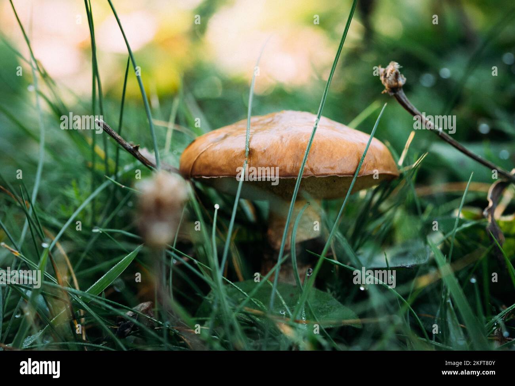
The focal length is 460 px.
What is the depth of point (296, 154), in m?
0.180
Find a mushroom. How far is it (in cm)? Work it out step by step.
Location: (286, 164)
Opposite edges: (180, 162), (396, 168)
Apparent span = √((396 − 180)² + (168 − 162)²) = 216 px
Real span ≈ 9.0 cm
Distance = focal length × real span / apparent span = 460 × 9.0 / 216 = 19.2 cm
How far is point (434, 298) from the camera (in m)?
0.205
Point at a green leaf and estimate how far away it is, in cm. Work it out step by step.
Location: (291, 298)
Opposite edges: (209, 293), (355, 313)
Apparent span = √((355 − 209)² + (313 − 293)²) = 147 px
Real span ≈ 6.1 cm
Distance = focal length × real span / apparent span = 460 × 6.1 / 147 = 19.1 cm
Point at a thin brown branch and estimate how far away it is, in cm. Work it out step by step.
Location: (133, 148)
Opposite edges: (94, 121), (178, 173)
Apparent span = √((178 − 94)² + (173 − 121)²) = 99 px
Real span ≈ 4.2 cm
Distance = focal length × real span / apparent span = 460 × 4.2 / 99 = 19.5 cm
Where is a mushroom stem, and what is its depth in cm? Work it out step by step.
Location: (304, 224)
Opposite edges: (268, 229), (319, 216)
Apparent span = √((319 − 268)² + (229 − 216)²) = 53 px
Real span ≈ 2.6 cm
Distance = focal length × real span / apparent span = 460 × 2.6 / 53 = 22.6 cm
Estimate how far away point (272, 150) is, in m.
0.182
